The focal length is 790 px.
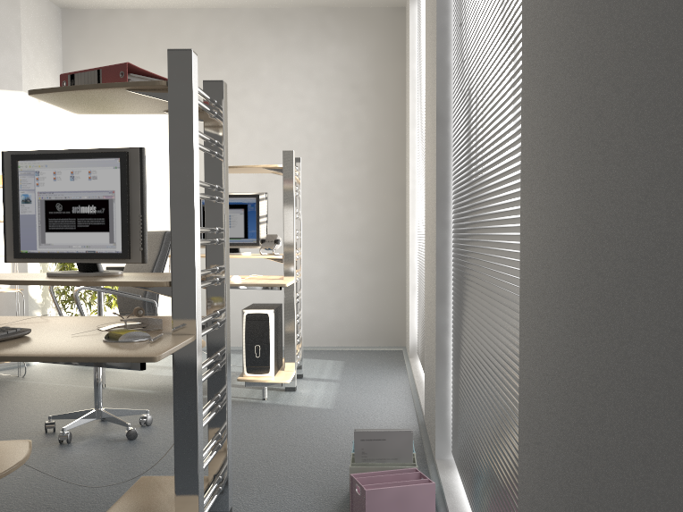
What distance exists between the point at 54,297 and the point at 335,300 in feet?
10.2

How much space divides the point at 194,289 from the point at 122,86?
2.06ft

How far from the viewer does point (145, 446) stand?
12.7 ft

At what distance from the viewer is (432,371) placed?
361 cm

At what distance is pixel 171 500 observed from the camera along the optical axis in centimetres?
265

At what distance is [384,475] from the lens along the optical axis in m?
2.72

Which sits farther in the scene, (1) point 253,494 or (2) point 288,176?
(2) point 288,176

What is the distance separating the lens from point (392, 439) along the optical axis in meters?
2.86

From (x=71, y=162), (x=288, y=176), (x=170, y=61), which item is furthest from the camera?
(x=288, y=176)

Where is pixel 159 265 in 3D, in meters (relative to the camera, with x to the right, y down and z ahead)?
(-0.92, 0.05, 4.06)

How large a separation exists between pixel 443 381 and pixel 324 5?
446 centimetres

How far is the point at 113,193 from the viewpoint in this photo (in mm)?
2599

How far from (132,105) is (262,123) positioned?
171 inches

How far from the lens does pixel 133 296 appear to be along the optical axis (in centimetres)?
395

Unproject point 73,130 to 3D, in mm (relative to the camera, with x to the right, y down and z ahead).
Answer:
(-2347, -1104, 7079)

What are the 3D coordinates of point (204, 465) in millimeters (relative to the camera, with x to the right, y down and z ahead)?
(-446, 683, 2575)

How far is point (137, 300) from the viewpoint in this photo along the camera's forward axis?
13.5 feet

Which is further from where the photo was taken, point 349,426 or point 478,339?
point 349,426

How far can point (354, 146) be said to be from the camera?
274 inches

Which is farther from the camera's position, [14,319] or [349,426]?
[349,426]

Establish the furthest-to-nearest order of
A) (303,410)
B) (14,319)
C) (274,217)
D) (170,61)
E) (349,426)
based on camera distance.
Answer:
1. (274,217)
2. (303,410)
3. (349,426)
4. (14,319)
5. (170,61)

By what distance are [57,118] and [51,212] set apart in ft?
15.3

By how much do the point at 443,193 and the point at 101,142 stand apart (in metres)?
4.55
